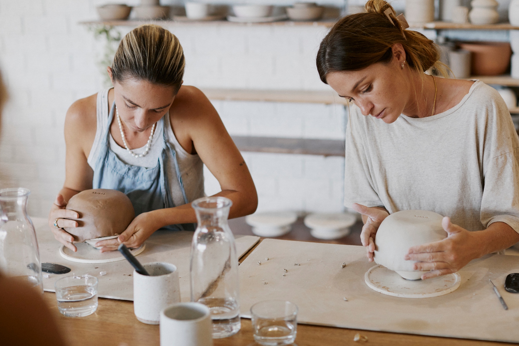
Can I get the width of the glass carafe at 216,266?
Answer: 0.08 metres
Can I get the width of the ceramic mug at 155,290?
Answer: 0.09 metres
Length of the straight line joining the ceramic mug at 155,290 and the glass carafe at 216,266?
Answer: 0.13 metres
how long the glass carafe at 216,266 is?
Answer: 0.25 metres
